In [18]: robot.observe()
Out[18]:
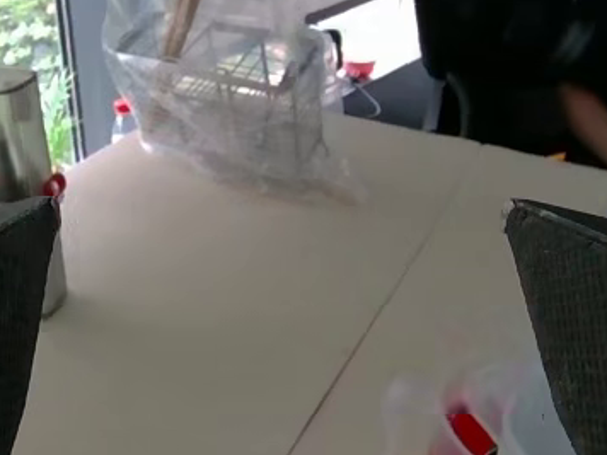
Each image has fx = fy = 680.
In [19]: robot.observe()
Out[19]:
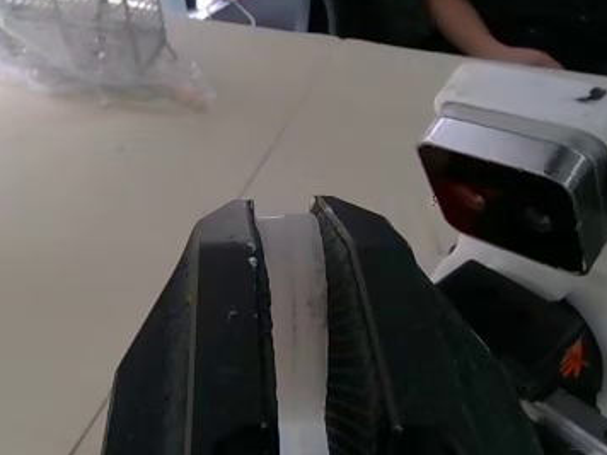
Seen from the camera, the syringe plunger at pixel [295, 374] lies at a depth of 8.9 centimeters.
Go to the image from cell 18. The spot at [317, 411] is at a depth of 45.7 centimeters.
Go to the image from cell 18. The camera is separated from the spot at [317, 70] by 61.9 centimeters.
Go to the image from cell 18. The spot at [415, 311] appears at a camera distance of 53.9 centimeters.
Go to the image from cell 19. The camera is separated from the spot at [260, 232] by 9.5 centimeters.
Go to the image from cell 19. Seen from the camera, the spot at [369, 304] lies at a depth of 7.2 centimeters.
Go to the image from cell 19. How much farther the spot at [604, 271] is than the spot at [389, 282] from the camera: 11.9 centimeters.
